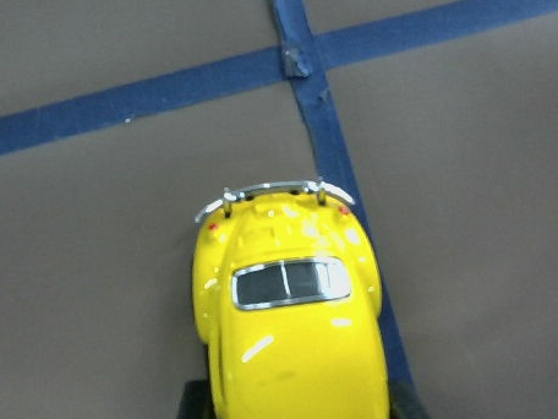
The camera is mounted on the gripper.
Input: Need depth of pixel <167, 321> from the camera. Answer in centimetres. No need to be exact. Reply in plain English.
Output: In camera coordinates, pixel <167, 321> has a depth of 16 centimetres.
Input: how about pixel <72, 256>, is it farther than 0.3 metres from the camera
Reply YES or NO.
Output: NO
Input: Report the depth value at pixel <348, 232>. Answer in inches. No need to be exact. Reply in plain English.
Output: Pixel <348, 232> lies at roughly 6 inches from the camera.
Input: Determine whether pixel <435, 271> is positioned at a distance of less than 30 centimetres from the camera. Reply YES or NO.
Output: YES
